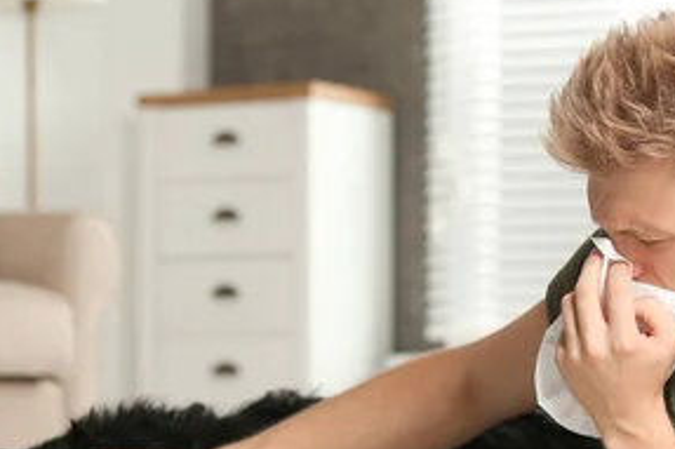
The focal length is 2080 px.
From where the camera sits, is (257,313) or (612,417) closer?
(612,417)

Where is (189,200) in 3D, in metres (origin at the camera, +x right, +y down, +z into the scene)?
(-0.44, -0.07, 6.19)

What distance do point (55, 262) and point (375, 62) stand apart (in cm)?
212

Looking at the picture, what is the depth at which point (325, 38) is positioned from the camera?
6723 millimetres

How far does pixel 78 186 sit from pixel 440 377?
4680mm

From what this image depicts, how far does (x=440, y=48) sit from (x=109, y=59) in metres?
1.13

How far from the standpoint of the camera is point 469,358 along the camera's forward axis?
90.2 inches

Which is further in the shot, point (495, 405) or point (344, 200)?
point (344, 200)

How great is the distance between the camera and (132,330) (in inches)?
256

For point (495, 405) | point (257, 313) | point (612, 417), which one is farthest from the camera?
point (257, 313)

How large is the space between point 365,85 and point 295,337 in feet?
3.36

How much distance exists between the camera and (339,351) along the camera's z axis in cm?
622

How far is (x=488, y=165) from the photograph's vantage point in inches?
257

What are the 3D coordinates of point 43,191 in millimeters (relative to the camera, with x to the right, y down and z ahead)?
(-965, -108, 6838)

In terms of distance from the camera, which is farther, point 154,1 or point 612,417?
point 154,1

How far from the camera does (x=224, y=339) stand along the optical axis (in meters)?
6.10

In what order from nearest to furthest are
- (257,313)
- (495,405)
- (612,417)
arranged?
(612,417), (495,405), (257,313)

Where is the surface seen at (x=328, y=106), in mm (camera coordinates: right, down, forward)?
(-28, -345, 6156)

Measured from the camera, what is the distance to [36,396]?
4540mm

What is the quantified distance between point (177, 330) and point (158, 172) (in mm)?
476

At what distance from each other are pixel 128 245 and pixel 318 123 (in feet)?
2.95

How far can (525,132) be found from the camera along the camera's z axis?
6.46 meters

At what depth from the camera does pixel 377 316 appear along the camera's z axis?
21.3 ft
